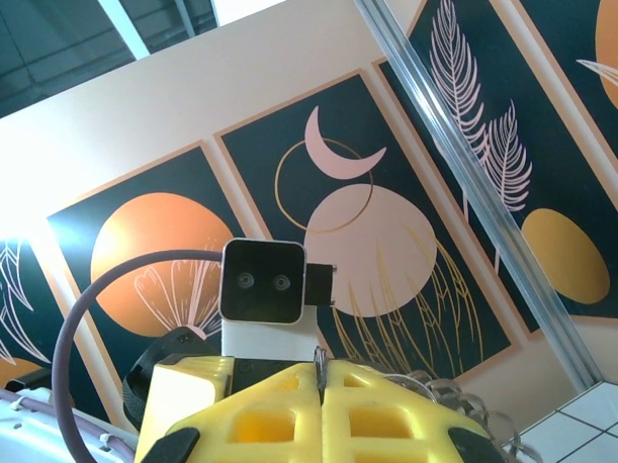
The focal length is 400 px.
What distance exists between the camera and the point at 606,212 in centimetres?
54.5

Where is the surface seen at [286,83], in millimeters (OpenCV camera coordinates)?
(-44, -292, 791)

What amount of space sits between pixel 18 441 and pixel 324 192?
0.579m

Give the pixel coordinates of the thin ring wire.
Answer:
(317, 358)

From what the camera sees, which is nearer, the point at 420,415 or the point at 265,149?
the point at 420,415

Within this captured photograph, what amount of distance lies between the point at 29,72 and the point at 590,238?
11.235 ft

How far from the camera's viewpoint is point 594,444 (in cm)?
54.9

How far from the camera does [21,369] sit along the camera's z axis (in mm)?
682

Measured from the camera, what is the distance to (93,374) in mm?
687

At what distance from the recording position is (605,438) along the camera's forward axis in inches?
21.63

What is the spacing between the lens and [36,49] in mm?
2782

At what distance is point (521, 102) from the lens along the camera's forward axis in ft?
1.958

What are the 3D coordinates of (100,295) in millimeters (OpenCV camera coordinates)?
(-369, 114, 707)

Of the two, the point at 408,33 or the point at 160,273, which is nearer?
the point at 160,273

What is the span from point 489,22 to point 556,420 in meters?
0.636

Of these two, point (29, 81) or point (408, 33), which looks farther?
point (29, 81)

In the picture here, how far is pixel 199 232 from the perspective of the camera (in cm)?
73.7

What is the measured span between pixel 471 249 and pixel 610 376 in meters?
0.321
